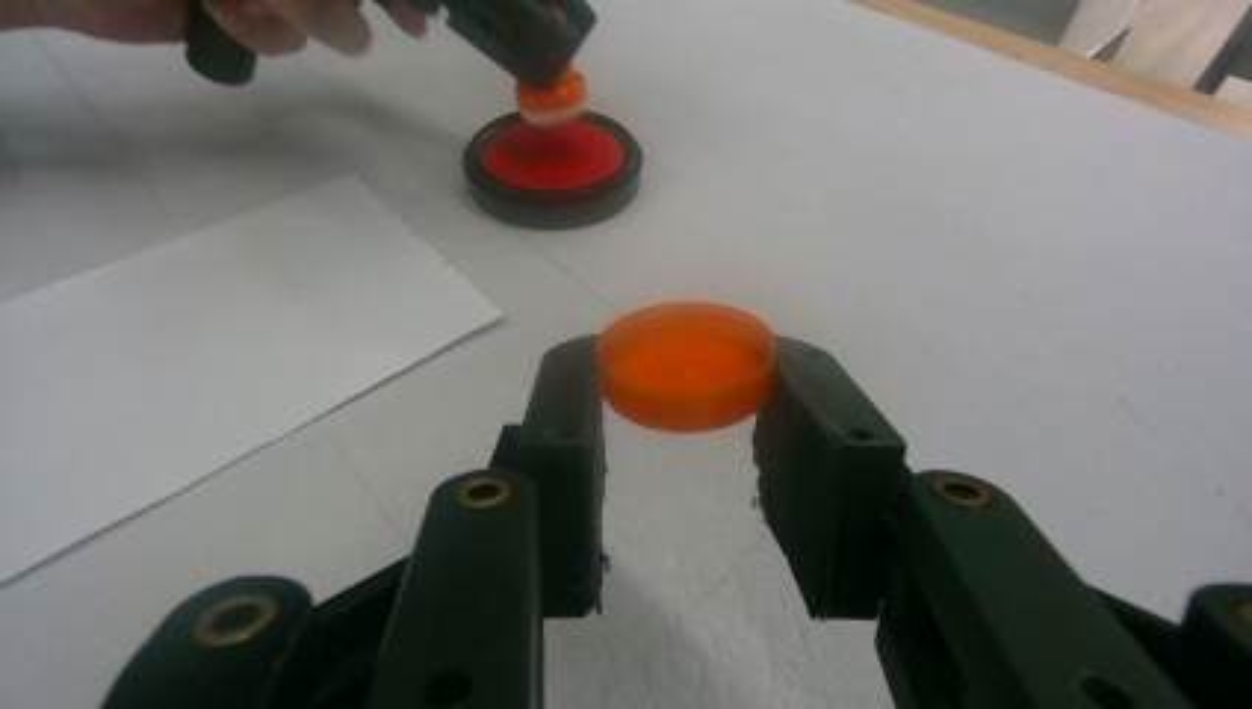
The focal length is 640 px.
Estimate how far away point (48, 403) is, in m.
0.176
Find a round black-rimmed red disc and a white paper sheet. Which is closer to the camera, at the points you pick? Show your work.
Round black-rimmed red disc: pixel (553, 172), depth ≈ 23.8 cm
White paper sheet: pixel (193, 347), depth ≈ 19.1 cm
Compare the depths: 19.1 < 23.8
Closer to the camera: white paper sheet
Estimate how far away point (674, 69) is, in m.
0.326
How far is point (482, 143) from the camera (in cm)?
25.0
